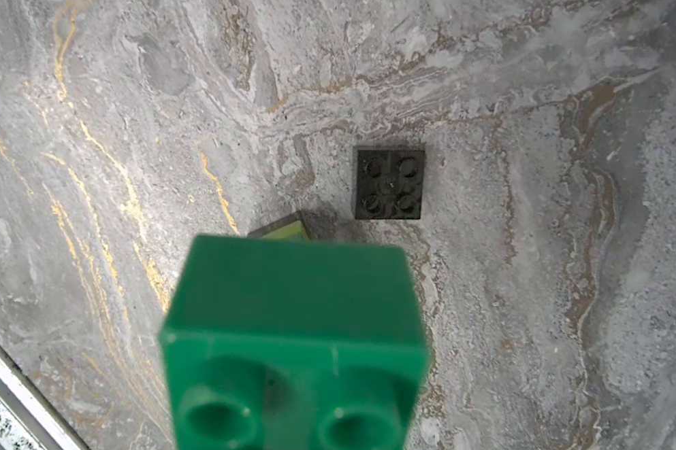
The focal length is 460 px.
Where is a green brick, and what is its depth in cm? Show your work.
Pixel: (294, 349)
Opposite edges: (173, 420), (404, 437)
Size in the image = sqrt((404 - 173)^2 + (437 - 420)^2) = 232 px
True size: about 2.8 cm
Distance from the camera = focal length * true size / size in the image = 460 * 2.8 / 232 = 5.6 cm
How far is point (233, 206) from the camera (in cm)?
24.2
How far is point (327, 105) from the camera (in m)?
0.230
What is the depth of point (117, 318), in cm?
25.8
